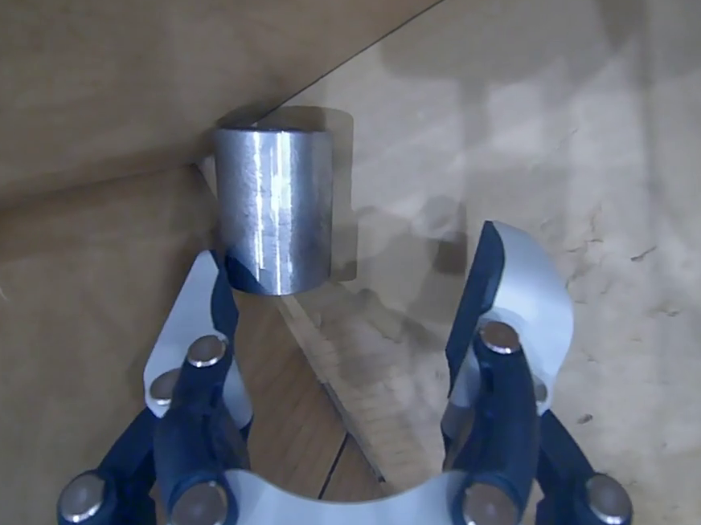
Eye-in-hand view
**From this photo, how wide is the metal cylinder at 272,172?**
1.5 inches.

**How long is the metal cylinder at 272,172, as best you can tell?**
2.2 inches.

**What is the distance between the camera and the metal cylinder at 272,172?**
5.0 inches.

